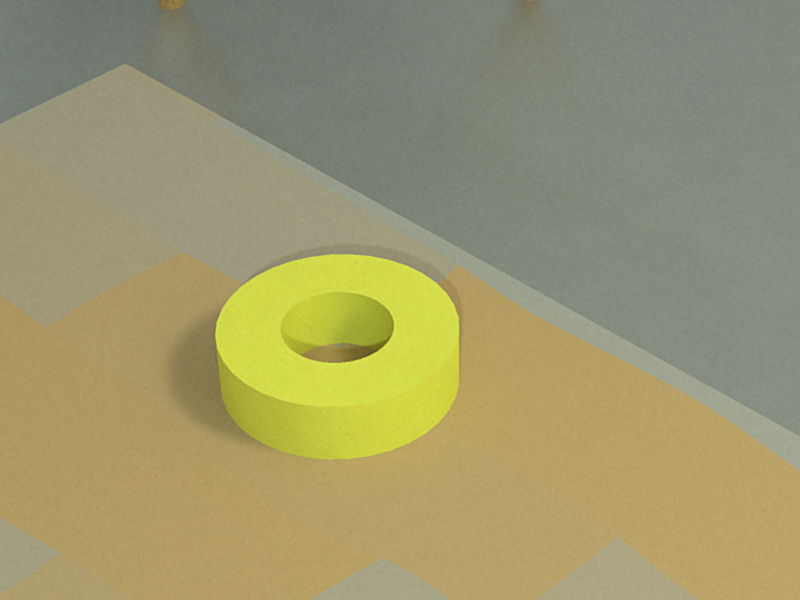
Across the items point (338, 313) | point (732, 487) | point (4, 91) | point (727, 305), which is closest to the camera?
point (732, 487)

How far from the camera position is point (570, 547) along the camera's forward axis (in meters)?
0.480

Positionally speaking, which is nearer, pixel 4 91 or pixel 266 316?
pixel 266 316

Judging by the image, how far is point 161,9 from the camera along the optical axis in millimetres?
1971

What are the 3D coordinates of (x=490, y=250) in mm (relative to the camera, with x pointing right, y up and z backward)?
(79, 43, -1620)

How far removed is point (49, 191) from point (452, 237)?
1036 millimetres

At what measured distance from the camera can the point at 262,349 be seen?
51.6cm

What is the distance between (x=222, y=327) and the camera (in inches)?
20.64

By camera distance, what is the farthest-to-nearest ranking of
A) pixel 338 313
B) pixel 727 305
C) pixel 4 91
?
pixel 4 91
pixel 727 305
pixel 338 313

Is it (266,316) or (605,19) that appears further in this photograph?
(605,19)

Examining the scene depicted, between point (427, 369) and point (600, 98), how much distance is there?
133.7 centimetres

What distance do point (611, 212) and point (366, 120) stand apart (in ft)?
0.894

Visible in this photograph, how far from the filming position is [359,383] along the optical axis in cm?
50.4

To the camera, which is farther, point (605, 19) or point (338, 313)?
point (605, 19)

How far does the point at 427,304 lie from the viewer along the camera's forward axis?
53.1cm

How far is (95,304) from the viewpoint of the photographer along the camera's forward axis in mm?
565

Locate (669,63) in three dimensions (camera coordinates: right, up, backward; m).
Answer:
(0.270, 0.237, -1.864)

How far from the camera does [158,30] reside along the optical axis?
1.935m

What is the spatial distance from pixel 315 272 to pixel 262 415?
5.5 cm

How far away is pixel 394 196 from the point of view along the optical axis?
5.539 feet

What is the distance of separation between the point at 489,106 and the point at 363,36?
187mm

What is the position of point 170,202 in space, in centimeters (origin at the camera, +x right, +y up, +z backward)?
(-7.5, 3.2, -60.7)

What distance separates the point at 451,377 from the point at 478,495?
0.039m
